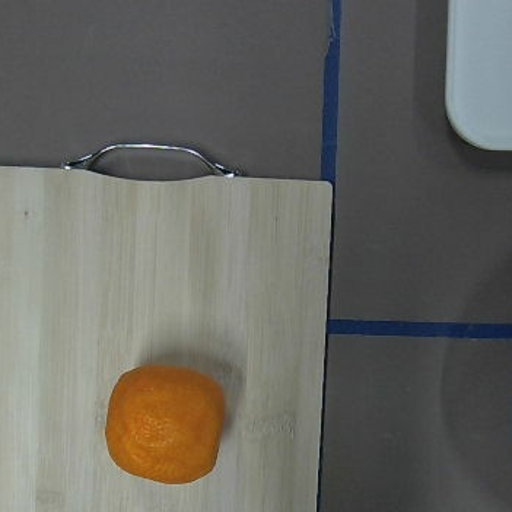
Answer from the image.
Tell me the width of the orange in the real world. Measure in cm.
I'd say 6.7 cm.

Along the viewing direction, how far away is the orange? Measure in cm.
Maybe 38.4 cm.

